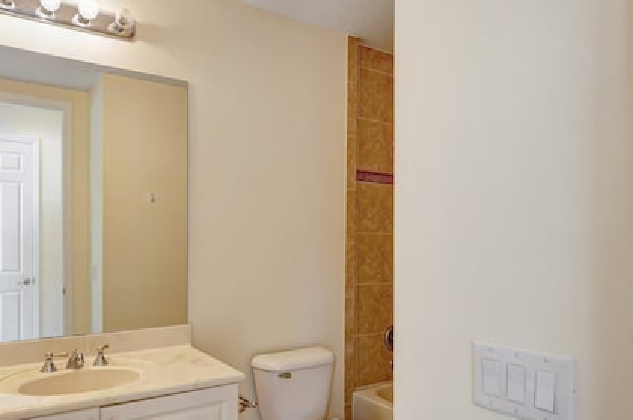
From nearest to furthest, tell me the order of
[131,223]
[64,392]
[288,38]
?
[64,392] < [131,223] < [288,38]

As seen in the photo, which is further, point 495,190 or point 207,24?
point 207,24

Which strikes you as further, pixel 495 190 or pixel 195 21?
pixel 195 21

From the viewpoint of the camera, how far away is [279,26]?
2.60 m

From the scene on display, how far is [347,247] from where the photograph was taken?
2810 mm

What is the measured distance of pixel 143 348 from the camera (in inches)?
77.4

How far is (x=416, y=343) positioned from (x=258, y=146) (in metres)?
1.65

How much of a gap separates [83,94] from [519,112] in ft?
5.76

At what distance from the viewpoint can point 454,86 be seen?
3.37ft

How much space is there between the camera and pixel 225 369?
176 cm

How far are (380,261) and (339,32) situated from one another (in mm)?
1416

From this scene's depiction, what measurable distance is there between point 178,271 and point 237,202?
0.49m

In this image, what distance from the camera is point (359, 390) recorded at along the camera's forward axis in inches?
108

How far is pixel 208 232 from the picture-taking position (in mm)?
2254

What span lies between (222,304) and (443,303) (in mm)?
1503

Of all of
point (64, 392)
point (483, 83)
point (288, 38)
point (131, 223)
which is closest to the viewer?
point (483, 83)

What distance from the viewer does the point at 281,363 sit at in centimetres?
227

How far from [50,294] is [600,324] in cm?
188

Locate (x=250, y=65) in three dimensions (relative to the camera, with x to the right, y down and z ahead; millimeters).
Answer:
(-362, -762, 2468)

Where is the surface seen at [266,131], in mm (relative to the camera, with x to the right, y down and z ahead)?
(-287, -420, 2504)

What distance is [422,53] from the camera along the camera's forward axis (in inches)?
43.0

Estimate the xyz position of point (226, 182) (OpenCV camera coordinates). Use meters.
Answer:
(-0.47, -0.14, 2.34)

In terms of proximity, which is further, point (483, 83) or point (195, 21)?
point (195, 21)
